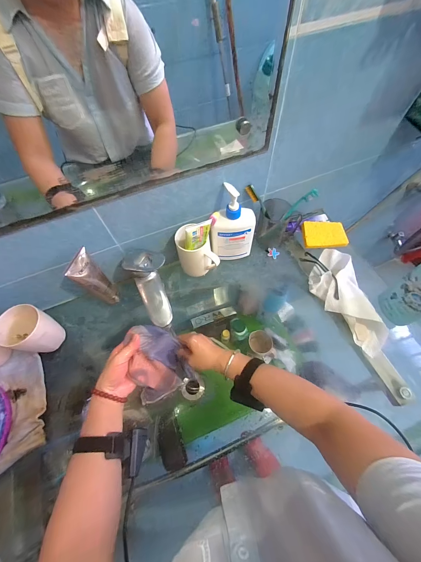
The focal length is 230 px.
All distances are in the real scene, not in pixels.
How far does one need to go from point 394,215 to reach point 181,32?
5.513ft

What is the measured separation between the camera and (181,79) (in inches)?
56.47

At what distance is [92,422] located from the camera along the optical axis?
0.376 metres

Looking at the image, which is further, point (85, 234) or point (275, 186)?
point (275, 186)

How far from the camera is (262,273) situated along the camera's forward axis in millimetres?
577

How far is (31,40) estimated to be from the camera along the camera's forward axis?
547 millimetres

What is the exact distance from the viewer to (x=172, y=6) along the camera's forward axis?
1.369 metres

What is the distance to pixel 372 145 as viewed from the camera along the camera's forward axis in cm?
52.8

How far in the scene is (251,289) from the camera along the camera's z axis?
572 millimetres

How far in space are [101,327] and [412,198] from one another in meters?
1.199

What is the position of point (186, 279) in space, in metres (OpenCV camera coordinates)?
(-0.058, -0.003, 0.572)

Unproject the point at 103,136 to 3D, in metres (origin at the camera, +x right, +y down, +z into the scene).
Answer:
(-0.331, -0.449, 0.720)

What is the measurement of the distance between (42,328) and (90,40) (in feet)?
2.298

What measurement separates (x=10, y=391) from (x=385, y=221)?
4.697ft

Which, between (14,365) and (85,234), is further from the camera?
(14,365)

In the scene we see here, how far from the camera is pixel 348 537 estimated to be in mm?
198

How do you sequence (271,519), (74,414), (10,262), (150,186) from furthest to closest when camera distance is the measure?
(74,414), (10,262), (150,186), (271,519)

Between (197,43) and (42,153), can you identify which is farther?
(197,43)

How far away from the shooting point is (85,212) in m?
0.380

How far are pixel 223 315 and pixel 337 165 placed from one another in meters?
0.576

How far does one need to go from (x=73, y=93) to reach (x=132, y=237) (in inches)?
19.38

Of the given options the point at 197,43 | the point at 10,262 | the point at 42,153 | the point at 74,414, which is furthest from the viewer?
the point at 197,43

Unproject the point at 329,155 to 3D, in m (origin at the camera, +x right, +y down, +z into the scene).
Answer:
(0.258, -0.269, 0.501)
